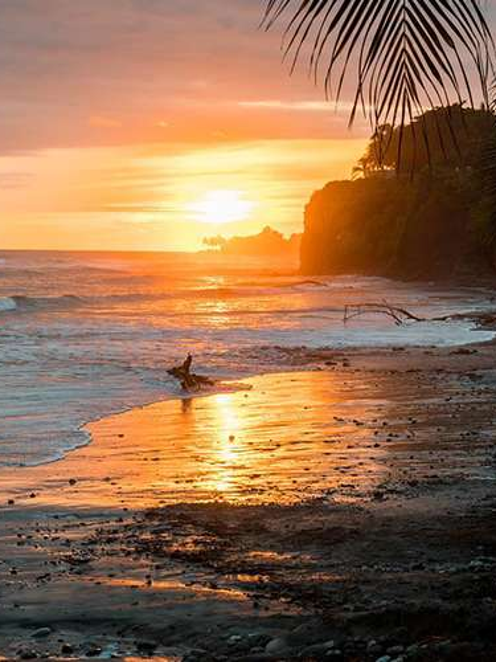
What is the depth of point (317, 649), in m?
4.73
